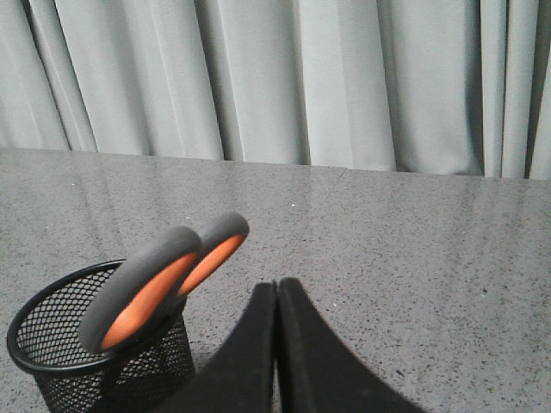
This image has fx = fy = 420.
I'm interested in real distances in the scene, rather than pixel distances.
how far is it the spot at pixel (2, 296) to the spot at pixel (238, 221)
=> Around 34.0 centimetres.
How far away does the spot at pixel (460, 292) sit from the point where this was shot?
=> Around 35.5 centimetres.
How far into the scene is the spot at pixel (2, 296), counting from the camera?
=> Around 40.4 centimetres.
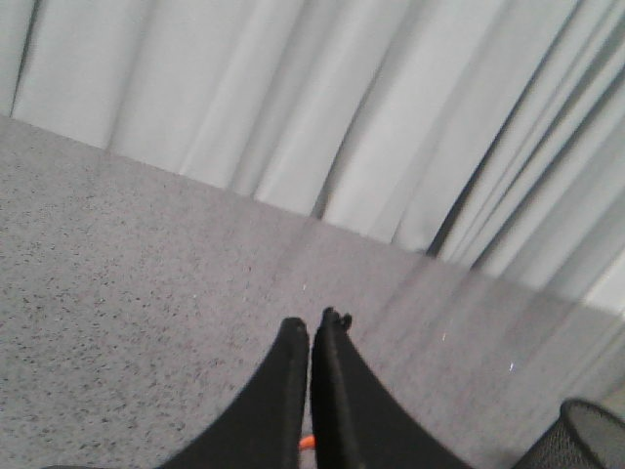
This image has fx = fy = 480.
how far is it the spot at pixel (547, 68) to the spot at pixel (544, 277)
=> Around 41.9 centimetres.
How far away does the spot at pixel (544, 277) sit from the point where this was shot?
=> Around 94.0 centimetres.
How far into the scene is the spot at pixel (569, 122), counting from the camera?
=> Around 76.0 centimetres.
